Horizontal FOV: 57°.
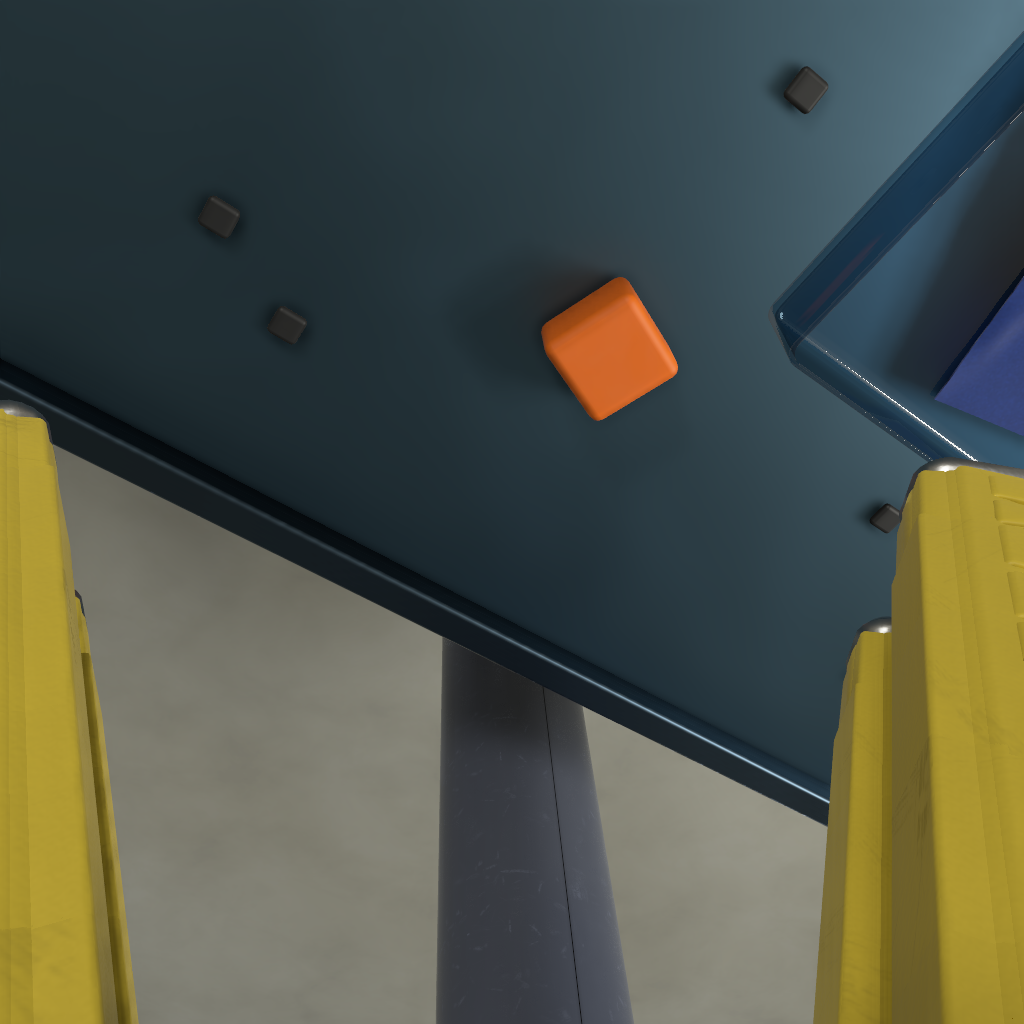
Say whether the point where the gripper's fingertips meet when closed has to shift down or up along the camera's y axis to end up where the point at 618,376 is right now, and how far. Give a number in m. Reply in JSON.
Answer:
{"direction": "up", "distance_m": 0.082}

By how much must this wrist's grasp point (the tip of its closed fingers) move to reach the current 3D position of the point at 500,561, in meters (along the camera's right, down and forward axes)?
(-0.004, 0.027, 0.491)

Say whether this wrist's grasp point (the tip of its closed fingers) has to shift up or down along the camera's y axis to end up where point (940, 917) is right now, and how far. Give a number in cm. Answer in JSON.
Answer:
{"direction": "down", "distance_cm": 2.5}

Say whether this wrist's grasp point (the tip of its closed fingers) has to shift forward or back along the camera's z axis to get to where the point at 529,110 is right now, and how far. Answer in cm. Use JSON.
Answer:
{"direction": "forward", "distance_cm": 34.1}

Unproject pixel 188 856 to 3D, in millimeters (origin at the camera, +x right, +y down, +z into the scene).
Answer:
(-695, 740, 2029)

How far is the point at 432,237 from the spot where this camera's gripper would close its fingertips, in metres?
0.407

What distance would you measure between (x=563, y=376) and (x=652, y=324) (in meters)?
0.056

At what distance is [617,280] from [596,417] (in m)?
0.077

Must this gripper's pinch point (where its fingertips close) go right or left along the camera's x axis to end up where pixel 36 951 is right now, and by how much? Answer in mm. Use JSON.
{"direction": "left", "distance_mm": 28}

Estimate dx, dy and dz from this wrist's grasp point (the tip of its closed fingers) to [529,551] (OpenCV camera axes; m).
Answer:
(0.016, 0.020, 0.488)

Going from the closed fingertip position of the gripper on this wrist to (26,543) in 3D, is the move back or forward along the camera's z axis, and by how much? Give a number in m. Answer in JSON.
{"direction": "back", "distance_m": 0.045}

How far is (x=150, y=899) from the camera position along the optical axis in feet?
6.881

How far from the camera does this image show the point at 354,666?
1772 mm

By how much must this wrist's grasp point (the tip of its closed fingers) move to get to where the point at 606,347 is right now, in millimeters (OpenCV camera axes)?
(56, -97, 372)

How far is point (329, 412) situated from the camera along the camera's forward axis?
573 mm

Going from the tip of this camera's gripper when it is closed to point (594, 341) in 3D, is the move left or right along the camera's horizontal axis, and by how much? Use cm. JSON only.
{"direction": "right", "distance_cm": 4.9}

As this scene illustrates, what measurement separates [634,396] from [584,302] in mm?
60

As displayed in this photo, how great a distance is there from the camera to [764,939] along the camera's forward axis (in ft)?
7.527

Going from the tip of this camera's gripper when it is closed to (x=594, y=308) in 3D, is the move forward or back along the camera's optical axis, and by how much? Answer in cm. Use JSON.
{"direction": "forward", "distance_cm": 37.1}

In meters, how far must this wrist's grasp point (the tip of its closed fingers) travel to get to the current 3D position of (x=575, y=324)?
0.388
